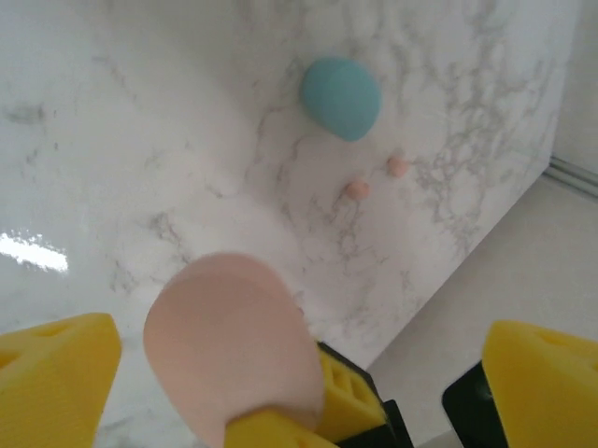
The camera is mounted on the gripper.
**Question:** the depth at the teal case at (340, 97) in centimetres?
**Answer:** 21.7 cm, roughly.

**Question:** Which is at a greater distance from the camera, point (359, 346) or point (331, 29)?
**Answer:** Point (359, 346) is further away.

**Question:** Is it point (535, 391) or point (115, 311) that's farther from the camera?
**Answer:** Point (115, 311) sits farther back.

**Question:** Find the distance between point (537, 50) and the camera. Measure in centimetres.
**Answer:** Maybe 39.0 cm.

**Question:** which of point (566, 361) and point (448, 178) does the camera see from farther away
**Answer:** The more distant is point (448, 178).

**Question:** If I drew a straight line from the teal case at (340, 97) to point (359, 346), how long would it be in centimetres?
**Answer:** Roughly 44.6 cm in a straight line.

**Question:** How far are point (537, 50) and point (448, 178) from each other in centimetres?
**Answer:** About 16.2 cm.

